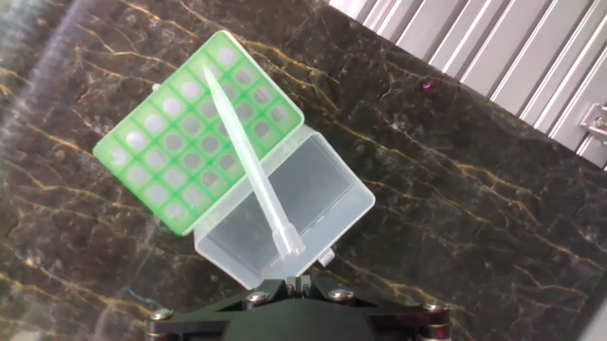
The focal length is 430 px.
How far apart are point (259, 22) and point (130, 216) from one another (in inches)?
9.10

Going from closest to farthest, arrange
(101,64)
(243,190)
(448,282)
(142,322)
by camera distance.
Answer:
(243,190), (101,64), (142,322), (448,282)

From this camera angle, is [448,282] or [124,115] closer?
[124,115]

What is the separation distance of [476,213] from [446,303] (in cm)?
10.4

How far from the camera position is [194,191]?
30.4cm

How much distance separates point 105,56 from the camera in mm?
411

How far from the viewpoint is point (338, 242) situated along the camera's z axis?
0.454 metres

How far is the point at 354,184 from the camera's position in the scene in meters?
0.446

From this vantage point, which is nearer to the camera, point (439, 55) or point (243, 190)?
point (243, 190)

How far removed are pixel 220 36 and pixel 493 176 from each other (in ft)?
1.073

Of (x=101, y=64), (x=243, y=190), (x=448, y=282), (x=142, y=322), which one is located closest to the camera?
(x=243, y=190)

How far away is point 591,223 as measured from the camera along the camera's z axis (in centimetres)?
48.2

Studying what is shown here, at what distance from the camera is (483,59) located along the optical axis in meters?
0.450

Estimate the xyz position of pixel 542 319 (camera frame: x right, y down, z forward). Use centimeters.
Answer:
(26.8, 17.4, 48.7)

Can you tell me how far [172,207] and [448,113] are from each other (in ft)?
0.976

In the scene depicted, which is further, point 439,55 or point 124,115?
point 439,55

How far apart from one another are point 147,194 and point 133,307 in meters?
0.195

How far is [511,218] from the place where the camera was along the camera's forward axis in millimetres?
470

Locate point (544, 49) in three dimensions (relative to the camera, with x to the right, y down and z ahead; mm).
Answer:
(253, -124, 456)

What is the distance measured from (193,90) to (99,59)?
173mm

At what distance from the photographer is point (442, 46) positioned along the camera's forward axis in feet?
1.456

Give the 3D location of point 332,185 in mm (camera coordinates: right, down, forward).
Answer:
(27, 19, 443)

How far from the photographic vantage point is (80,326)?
1.425 feet
